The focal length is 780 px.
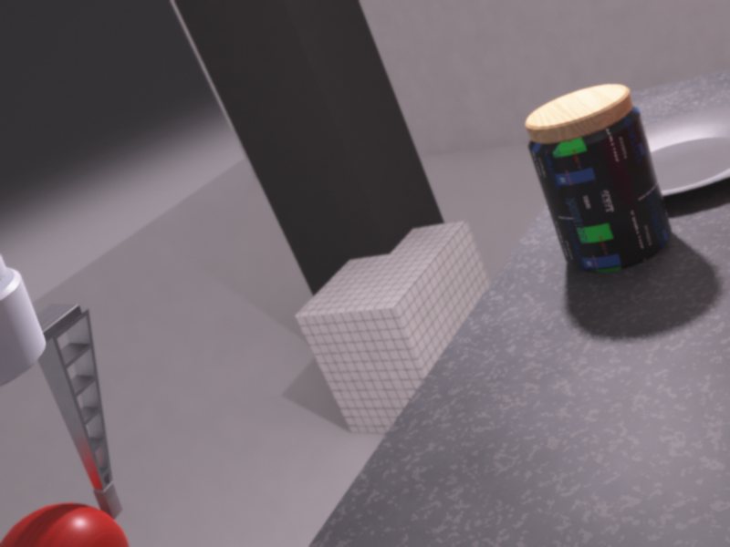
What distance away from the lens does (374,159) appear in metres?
2.067

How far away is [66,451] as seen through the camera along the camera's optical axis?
269.1cm

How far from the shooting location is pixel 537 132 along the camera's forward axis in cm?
59.5

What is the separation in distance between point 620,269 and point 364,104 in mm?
1520

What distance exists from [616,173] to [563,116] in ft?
0.193

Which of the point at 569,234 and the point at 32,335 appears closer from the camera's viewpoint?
the point at 32,335

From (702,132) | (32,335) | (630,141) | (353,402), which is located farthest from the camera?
(353,402)

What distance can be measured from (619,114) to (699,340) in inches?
7.07

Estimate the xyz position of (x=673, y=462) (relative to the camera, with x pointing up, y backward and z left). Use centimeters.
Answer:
(-10.0, -41.2, -16.3)

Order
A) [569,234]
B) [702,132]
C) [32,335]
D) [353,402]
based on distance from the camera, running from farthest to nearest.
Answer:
[353,402] → [702,132] → [569,234] → [32,335]

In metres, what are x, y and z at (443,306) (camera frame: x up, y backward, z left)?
(-0.083, -1.942, -0.195)

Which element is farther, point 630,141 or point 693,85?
point 693,85

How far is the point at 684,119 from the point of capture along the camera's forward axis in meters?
0.816

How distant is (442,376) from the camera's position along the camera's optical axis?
57.9 centimetres

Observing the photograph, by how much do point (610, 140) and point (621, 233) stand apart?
7.4cm

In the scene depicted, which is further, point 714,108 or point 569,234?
point 714,108

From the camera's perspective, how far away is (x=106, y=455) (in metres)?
0.407

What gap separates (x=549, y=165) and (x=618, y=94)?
0.072m

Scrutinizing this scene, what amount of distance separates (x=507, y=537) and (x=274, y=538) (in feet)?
4.971

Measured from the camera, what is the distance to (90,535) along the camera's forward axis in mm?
376

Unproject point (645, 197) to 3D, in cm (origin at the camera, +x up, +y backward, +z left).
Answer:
(5.8, -59.5, -21.4)

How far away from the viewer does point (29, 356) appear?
32.5 cm

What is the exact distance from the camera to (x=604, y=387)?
492mm
